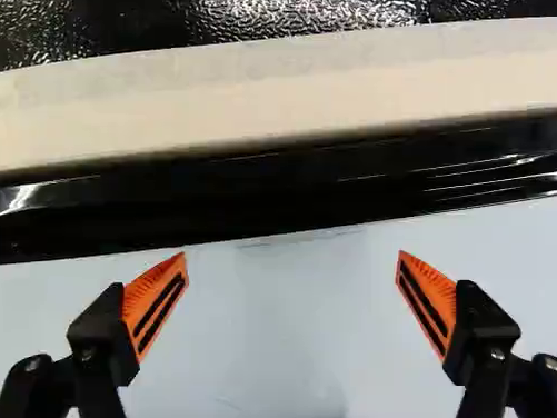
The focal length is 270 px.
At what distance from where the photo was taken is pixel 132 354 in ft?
0.405

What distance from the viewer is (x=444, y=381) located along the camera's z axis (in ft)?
2.727

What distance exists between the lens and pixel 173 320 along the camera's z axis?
86.0cm

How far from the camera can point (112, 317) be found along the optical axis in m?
0.123

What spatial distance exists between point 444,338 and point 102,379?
143 millimetres

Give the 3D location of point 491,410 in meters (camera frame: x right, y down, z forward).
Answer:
(0.070, 0.066, 0.083)

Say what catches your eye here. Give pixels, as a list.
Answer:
- pale strip (289, 90)

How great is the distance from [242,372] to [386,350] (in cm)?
46.4

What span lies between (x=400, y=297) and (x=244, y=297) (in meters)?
0.518

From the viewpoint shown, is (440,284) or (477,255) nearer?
(440,284)

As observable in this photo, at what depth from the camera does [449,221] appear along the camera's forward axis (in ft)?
2.949

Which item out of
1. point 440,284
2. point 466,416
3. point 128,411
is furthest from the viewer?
point 128,411

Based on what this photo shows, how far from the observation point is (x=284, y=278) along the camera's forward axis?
0.877 meters

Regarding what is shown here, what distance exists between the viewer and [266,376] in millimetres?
848

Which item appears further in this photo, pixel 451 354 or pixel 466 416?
pixel 451 354

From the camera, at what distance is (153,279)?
14.9 cm

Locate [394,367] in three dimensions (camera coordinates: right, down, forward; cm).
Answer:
(37.3, 51.0, 84.5)

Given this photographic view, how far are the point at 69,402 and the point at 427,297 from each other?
169 mm
